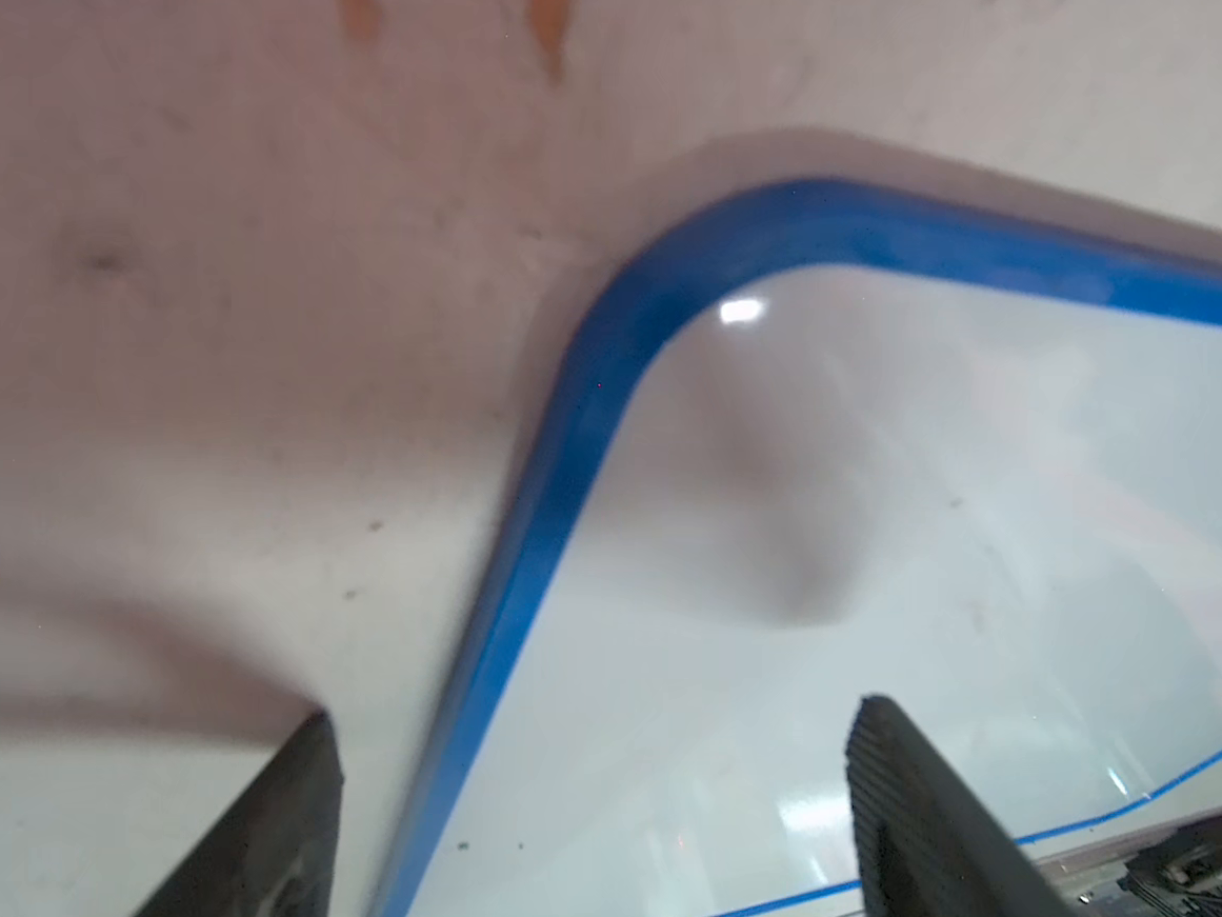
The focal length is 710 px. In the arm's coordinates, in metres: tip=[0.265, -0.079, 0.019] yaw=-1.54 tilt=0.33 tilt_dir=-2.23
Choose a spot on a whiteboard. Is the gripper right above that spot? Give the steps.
Whiteboard: pixel (1083, 492)
Where the gripper would land: (556, 687)
Offset right in the picture ≈ 0.078 m
Offset up in the picture ≈ 0.020 m
Picture right, in the arm's axes = (cos(yaw), sin(yaw)) = (cos(-1.54), sin(-1.54)) = (0.031, -1.000)
Picture up, in the arm's axes = (-sin(yaw), cos(yaw)) = (1.000, 0.031)
Move = offset right × picture right + offset up × picture up = 0.078 × (0.031, -1.000) + 0.020 × (1.000, 0.031) = (0.022, -0.077) m
Target = tip + move = (0.265, -0.079) + (0.022, -0.077) = (0.287, -0.156) m
Length of the move = √(0.022² + (-0.077)²) = 0.080 m
Lined up (within 0.02 m)? 0.080 ≥ 0.02, so no
